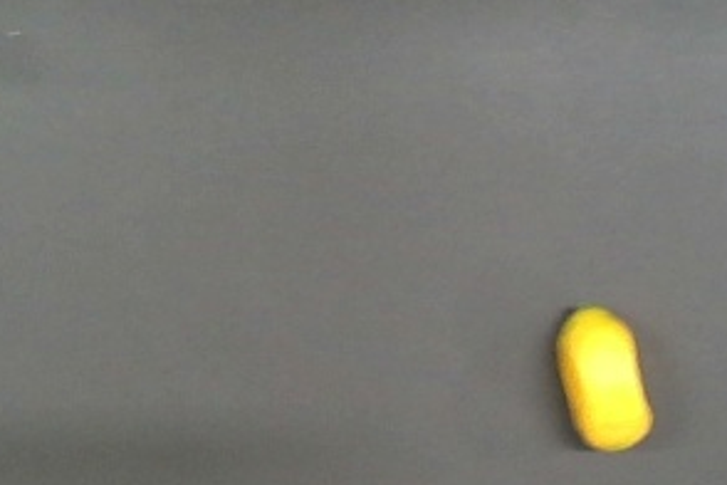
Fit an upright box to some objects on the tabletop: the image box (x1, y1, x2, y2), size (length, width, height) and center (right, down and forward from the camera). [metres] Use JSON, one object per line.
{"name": "yellow foam object", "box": [556, 307, 653, 453], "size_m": [0.079, 0.045, 0.054], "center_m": [0.137, 0.078, 0.546]}

